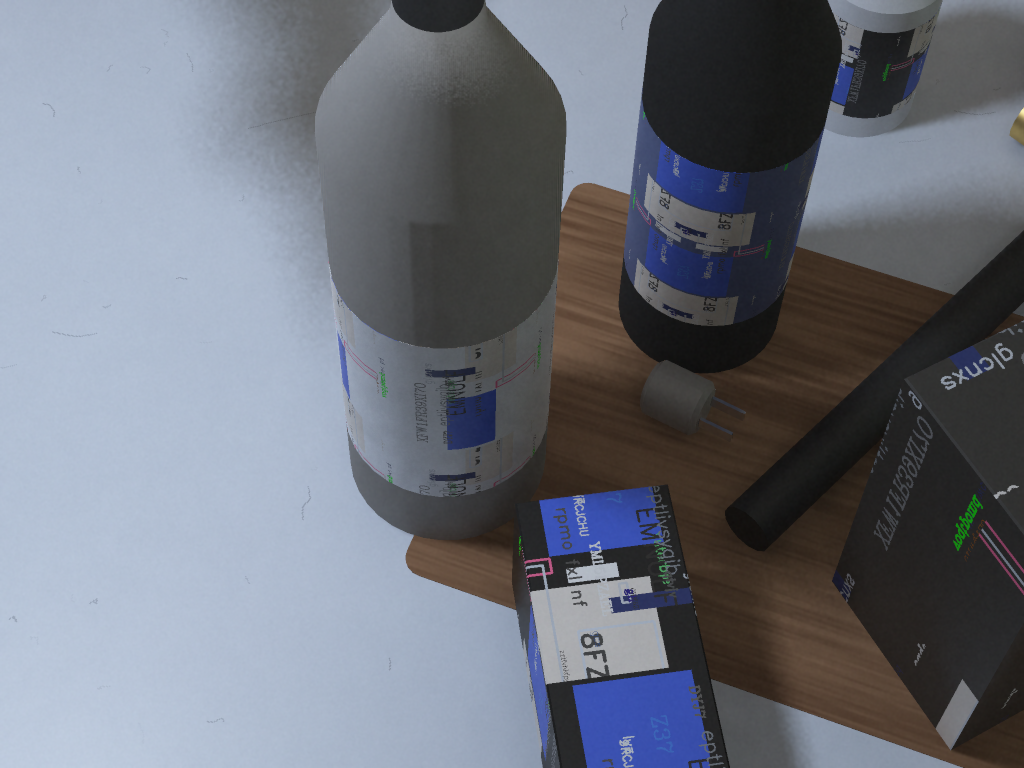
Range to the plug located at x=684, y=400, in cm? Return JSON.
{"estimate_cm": 86.0}
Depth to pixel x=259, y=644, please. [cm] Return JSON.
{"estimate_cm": 82.4}
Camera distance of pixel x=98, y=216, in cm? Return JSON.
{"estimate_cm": 94.1}
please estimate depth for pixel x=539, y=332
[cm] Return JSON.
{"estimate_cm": 74.7}
